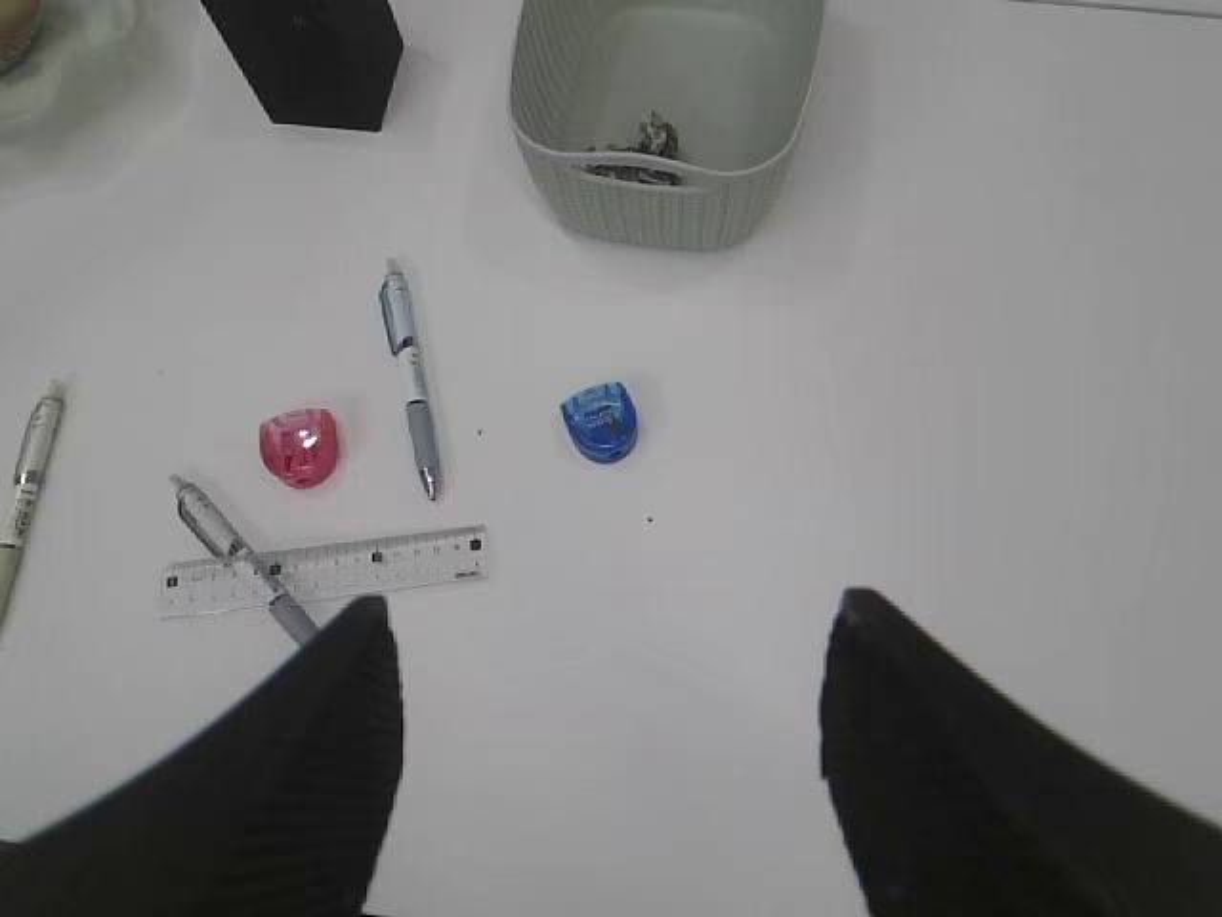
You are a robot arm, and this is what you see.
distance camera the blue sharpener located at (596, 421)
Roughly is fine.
49 centimetres
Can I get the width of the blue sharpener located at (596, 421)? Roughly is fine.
4 centimetres
